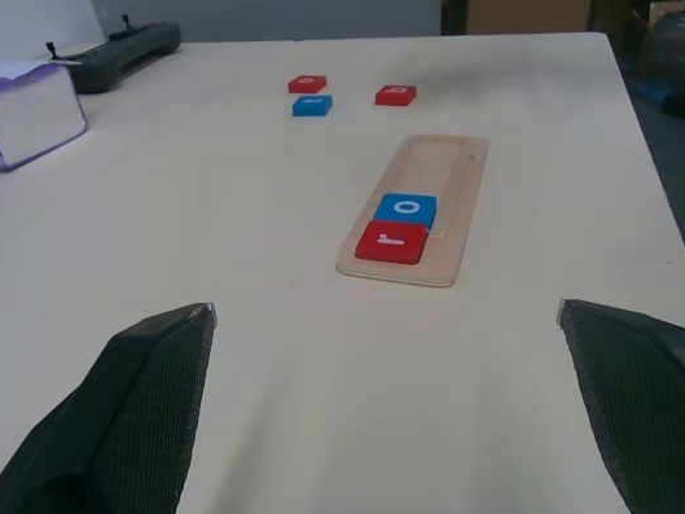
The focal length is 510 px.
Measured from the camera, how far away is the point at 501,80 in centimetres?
50.7

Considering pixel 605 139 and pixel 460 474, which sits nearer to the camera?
pixel 460 474

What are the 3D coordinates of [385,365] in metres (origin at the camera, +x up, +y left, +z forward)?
(-0.045, -0.018, 0.206)

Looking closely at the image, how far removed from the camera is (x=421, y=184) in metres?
0.329

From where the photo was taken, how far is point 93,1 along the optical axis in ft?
3.027

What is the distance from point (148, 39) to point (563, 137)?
1.892 feet

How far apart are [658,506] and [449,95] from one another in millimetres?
458

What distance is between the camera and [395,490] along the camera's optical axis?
16.1 centimetres

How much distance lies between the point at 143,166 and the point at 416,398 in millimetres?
319

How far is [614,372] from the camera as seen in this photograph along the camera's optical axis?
3.29 inches

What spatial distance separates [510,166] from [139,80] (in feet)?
1.662

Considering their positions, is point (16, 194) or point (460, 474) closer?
point (460, 474)

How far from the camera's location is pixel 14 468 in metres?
0.058

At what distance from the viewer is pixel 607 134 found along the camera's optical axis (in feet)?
1.250

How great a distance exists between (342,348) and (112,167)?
299mm

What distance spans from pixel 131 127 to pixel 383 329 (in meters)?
0.388

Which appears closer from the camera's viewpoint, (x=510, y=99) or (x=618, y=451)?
(x=618, y=451)

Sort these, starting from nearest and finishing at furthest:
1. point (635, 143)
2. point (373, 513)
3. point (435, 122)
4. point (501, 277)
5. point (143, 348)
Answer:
point (143, 348)
point (373, 513)
point (501, 277)
point (635, 143)
point (435, 122)

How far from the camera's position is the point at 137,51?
26.77 inches

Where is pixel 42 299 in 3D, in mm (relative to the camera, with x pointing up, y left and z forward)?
(-23, 162, 272)

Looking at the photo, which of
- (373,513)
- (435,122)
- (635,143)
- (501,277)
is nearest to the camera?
(373,513)

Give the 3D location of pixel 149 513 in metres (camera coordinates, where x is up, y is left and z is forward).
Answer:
(-0.036, 0.027, 0.069)

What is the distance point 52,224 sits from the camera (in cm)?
34.4
